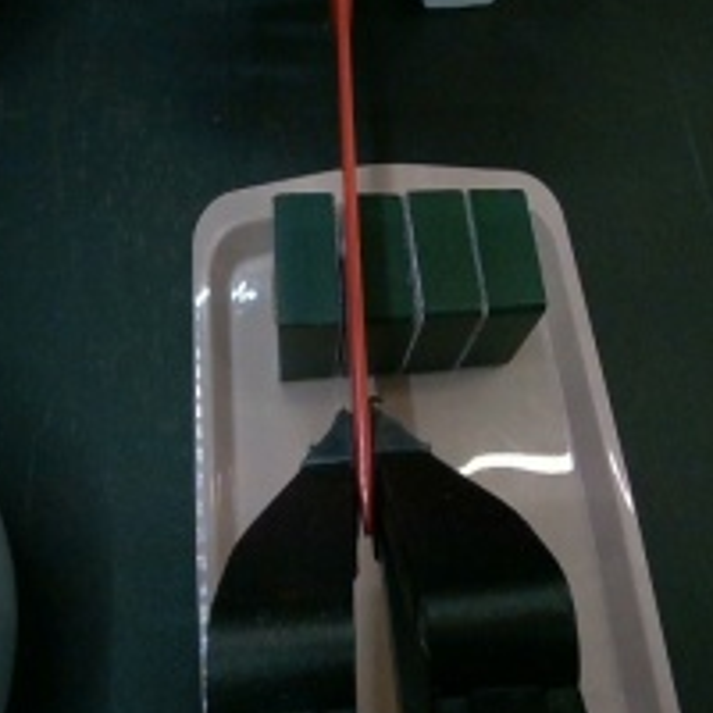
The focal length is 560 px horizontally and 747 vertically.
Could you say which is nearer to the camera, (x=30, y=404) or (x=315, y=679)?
(x=315, y=679)

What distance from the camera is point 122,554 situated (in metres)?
0.175

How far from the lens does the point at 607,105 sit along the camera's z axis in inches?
9.90

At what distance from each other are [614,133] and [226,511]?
0.667 ft

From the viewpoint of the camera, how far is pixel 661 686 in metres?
0.171

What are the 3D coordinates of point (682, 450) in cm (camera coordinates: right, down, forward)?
(12.3, 2.7, 21.1)

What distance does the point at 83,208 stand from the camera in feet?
0.675

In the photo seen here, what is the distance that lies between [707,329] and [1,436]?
264 mm

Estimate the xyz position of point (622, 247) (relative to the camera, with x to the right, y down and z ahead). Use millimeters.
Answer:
(110, -34, 232)

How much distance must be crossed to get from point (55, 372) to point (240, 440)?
0.066 m

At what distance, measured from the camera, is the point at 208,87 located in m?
0.226

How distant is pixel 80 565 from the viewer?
0.173m

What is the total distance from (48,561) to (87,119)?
0.126 m

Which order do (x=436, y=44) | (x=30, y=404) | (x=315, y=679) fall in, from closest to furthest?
1. (x=315, y=679)
2. (x=30, y=404)
3. (x=436, y=44)

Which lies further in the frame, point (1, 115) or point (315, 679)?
point (1, 115)

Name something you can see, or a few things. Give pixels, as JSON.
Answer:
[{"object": "dark green log", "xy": [408, 283]}, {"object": "blade", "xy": [347, 119]}]

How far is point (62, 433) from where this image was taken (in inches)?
7.21

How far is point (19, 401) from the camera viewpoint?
184 millimetres
